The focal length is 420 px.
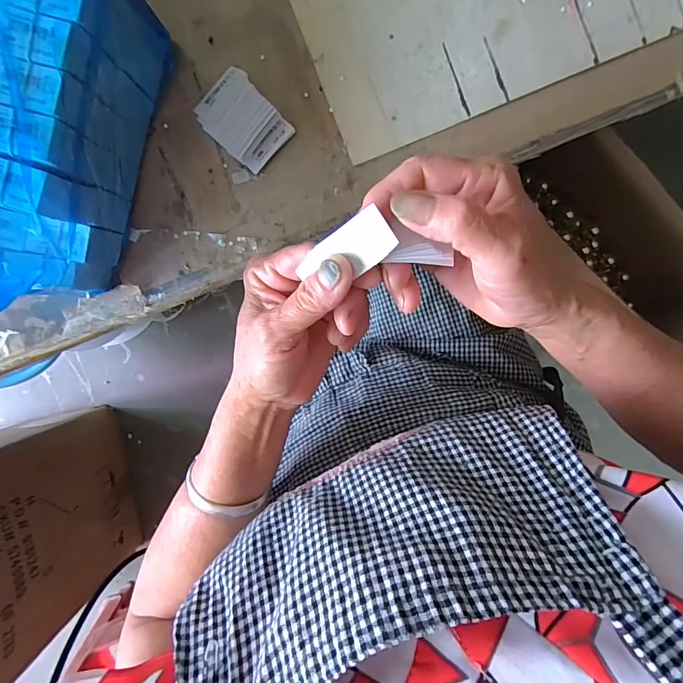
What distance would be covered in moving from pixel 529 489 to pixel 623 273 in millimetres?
852

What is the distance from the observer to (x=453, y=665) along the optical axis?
16.3 centimetres

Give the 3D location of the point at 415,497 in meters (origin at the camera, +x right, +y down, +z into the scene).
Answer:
(0.034, 0.072, 0.193)

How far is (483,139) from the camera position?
273mm

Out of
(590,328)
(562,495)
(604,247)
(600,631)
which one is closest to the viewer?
(600,631)

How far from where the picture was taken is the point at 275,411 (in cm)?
26.4

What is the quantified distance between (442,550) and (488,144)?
0.243 meters

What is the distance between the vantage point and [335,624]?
158 mm

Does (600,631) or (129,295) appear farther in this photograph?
(129,295)

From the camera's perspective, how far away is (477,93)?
0.271 meters

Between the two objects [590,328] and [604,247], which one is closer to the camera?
[590,328]

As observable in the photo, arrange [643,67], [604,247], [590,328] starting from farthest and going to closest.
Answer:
[604,247] > [643,67] > [590,328]

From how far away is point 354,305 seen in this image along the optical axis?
0.727 ft

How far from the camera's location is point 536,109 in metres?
0.271

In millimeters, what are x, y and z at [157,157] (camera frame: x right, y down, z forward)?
(-122, -122, 279)

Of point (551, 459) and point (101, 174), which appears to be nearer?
point (551, 459)

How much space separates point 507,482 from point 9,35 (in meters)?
0.319

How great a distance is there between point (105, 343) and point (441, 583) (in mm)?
1001

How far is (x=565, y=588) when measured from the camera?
15.5cm

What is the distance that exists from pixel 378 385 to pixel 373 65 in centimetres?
23.3

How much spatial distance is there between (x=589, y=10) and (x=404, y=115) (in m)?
0.132

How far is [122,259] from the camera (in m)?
0.284

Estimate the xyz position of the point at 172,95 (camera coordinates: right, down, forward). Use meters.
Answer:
(-0.110, -0.160, 0.274)
